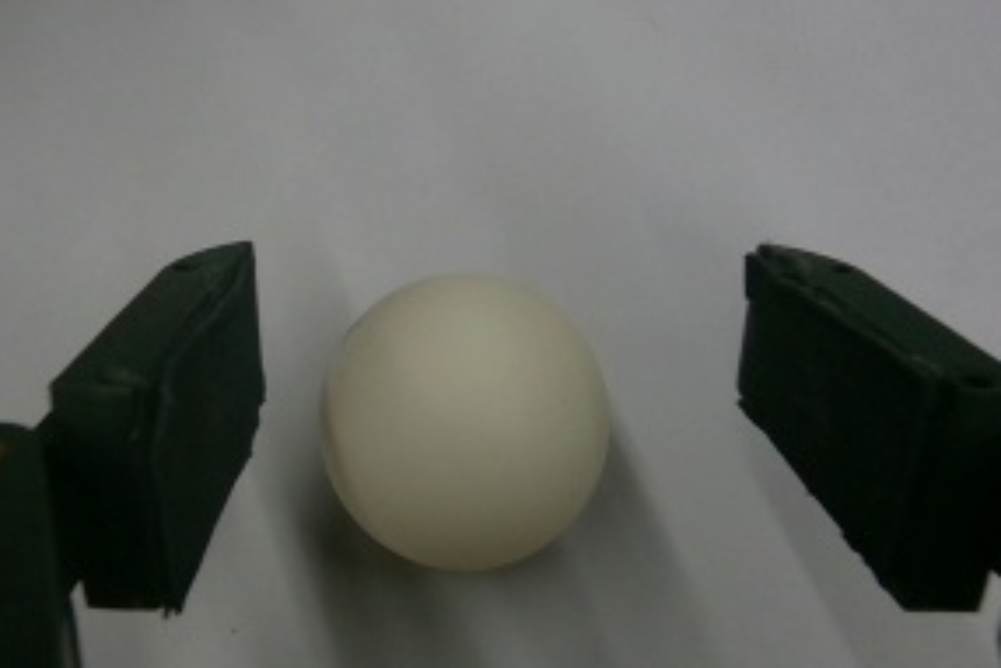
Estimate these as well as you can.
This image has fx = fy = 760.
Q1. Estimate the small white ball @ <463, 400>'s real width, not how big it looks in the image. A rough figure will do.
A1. Roughly 0.04 m

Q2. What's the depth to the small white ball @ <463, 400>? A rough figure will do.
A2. Roughly 0.09 m

